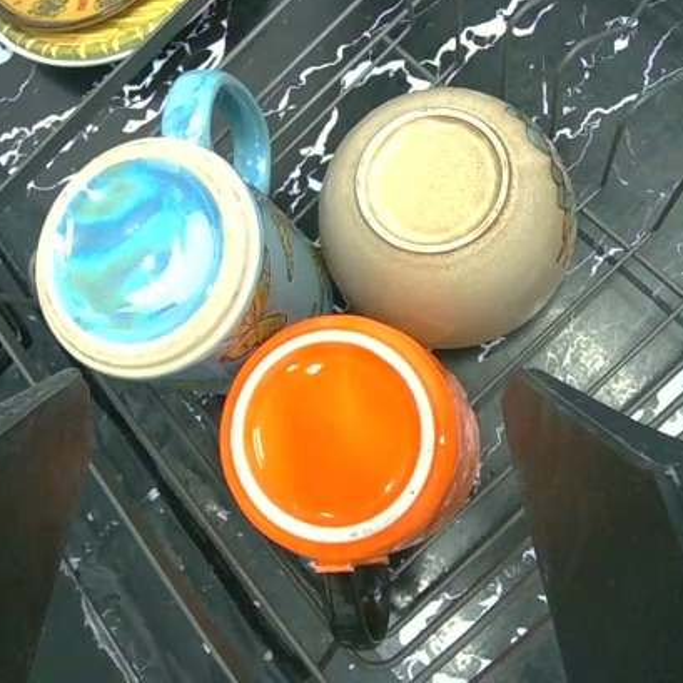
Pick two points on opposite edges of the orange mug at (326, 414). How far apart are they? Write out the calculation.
Actual size ≈ 8.2 cm
Edge pixels: (271, 340), (419, 539)
Apparent size = sqrt((419 - 271)^2 + (539 - 340)^2) = 248 px
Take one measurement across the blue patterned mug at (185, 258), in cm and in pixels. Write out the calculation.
Actual size ≈ 8.5 cm
Edge pixels: (106, 152), (253, 349)
Apparent size = sqrt((253 - 106)^2 + (349 - 152)^2) = 246 px
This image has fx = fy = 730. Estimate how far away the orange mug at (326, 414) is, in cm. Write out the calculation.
Depth = focal length * actual size / apparent size = 730 * 8.2 / 248 = 24.1 cm
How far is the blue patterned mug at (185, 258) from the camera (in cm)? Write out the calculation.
Depth = focal length * actual size / apparent size = 730 * 8.5 / 246 = 25.2 cm
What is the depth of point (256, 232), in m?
0.236
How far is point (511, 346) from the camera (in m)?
0.336
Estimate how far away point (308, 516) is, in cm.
23.5
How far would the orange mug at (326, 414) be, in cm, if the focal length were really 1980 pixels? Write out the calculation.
Depth = focal length * actual size / apparent size = 1980 * 8.2 / 248 = 65.5 cm
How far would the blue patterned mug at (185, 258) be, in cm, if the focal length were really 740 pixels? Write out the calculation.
Depth = focal length * actual size / apparent size = 740 * 8.5 / 246 = 25.6 cm
